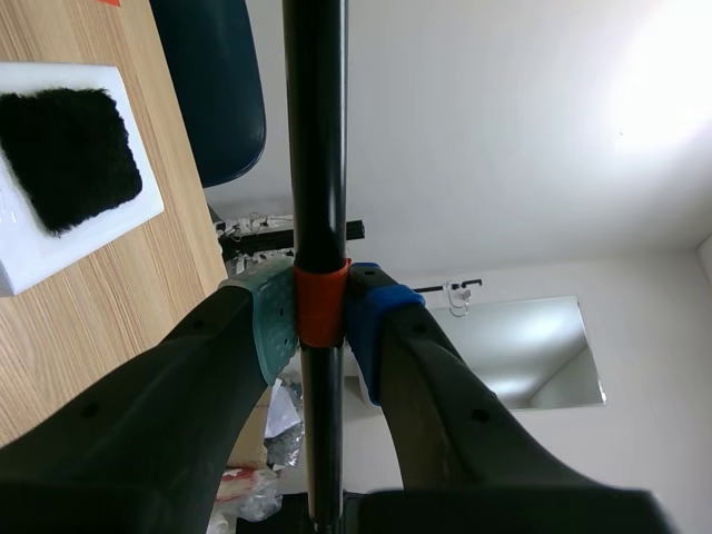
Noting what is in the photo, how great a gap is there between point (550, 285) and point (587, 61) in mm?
1458

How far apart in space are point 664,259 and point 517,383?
3.621 ft

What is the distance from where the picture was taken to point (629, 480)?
6.760 ft

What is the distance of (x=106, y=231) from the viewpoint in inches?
11.04

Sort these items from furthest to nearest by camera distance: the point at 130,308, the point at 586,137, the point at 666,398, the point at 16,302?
the point at 666,398 > the point at 586,137 > the point at 130,308 > the point at 16,302

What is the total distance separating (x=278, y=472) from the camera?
2045 millimetres

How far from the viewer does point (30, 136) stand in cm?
23.1

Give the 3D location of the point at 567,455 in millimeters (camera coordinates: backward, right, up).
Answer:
(-2166, 1031, -961)

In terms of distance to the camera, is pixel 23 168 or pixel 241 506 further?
pixel 241 506

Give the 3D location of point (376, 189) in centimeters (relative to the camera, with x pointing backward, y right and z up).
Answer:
(-190.5, 6.0, 32.7)

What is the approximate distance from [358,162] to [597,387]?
1.712 metres

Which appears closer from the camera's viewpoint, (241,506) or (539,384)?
(241,506)

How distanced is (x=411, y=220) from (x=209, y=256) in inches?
63.52

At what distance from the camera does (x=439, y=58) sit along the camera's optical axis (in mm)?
1331

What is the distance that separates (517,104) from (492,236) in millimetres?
892

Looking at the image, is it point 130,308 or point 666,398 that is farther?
point 666,398

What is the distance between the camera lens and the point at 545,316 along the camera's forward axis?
247.0 centimetres

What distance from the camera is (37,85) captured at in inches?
9.45

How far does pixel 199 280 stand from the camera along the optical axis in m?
0.551

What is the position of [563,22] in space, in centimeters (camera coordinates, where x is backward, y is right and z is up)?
(-123.0, 57.4, 69.3)

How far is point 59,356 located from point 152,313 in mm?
122

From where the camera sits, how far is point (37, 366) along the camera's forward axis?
311 millimetres

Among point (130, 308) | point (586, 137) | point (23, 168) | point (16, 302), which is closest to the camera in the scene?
point (23, 168)
